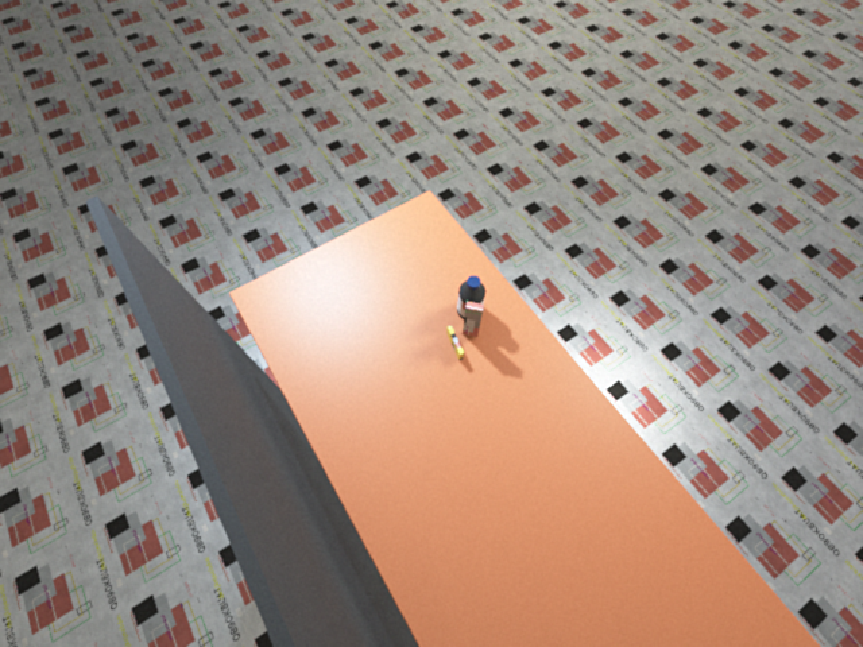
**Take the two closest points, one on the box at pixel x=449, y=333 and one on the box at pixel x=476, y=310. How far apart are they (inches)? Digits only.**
0.9

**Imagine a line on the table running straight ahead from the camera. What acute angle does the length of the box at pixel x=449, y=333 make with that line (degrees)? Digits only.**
21

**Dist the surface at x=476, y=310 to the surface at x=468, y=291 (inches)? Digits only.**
2.3

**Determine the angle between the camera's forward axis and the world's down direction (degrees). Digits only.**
26

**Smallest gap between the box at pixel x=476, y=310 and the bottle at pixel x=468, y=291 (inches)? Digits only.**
0.8

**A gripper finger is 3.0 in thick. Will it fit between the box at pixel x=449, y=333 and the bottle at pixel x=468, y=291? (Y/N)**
N

